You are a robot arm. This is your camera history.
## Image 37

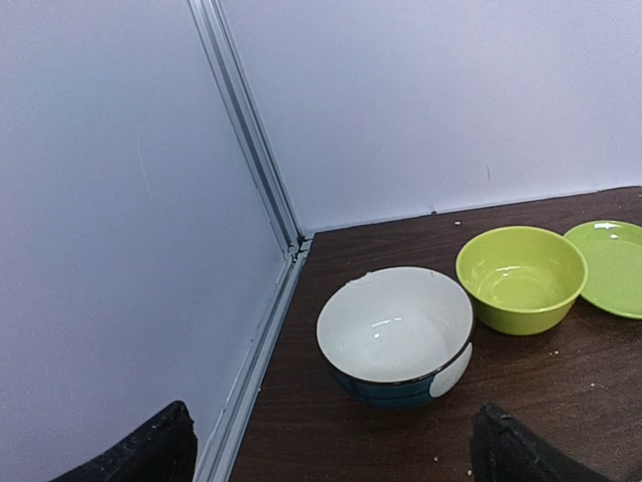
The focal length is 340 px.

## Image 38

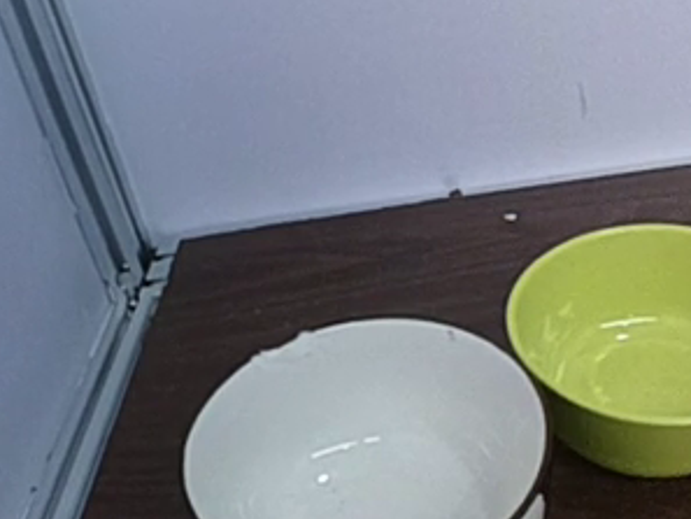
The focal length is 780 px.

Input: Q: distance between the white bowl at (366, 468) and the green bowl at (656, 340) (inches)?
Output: approx 5.3 in
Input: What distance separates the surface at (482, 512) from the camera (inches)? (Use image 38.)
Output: That's 9.7 in.
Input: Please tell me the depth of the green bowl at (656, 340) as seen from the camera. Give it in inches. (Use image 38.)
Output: About 12.2 in.
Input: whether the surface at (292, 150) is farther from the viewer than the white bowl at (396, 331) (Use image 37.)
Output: yes
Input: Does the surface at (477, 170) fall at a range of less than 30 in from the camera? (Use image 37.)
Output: yes
